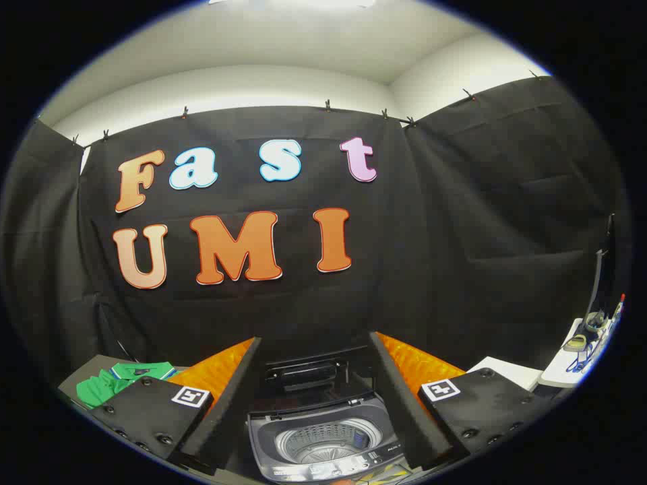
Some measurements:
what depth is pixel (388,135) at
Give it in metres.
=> Roughly 1.163 m.
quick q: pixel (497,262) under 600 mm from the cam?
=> No.
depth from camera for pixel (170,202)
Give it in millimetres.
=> Roughly 833 mm.
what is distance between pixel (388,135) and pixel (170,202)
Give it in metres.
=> Roughly 1.275 m.
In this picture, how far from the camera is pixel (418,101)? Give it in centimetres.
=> Roughly 113.9 cm.
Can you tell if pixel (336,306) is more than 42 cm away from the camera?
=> Yes.
